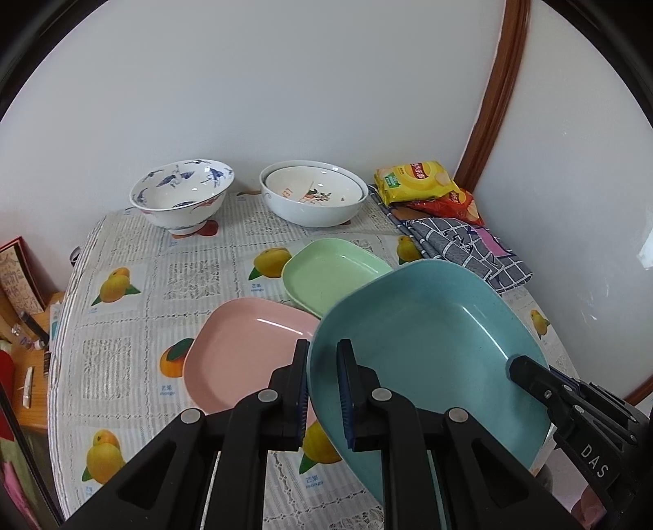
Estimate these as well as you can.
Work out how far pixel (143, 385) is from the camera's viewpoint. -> about 0.205 metres
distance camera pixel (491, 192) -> about 0.599 metres
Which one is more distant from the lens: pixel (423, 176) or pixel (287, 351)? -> pixel (423, 176)
